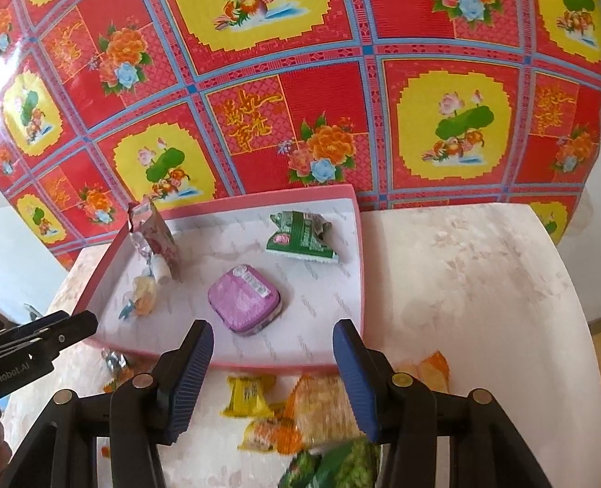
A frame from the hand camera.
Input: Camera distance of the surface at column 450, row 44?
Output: 156 mm
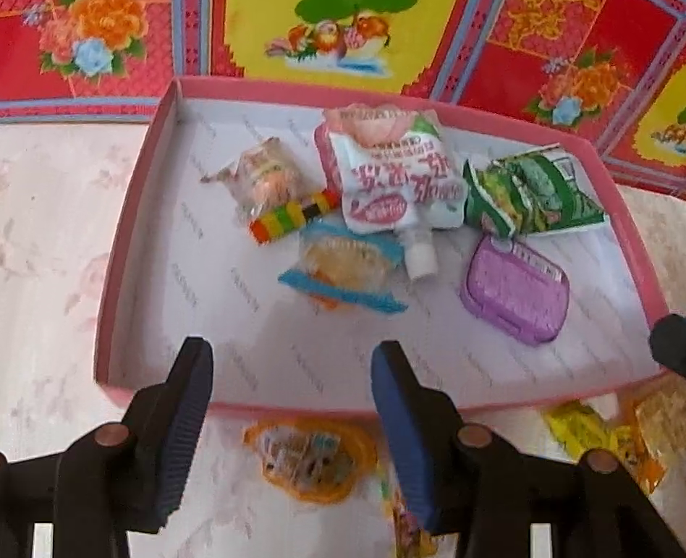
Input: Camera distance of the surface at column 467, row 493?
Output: 72 mm
